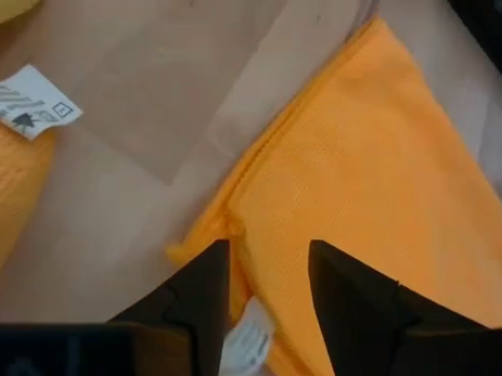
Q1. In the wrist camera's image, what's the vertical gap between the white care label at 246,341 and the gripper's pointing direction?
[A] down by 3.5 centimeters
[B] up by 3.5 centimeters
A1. [A]

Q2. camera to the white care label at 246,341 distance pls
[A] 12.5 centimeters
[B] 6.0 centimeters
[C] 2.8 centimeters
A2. [A]

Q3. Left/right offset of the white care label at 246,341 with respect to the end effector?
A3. left by 0.9 centimeters

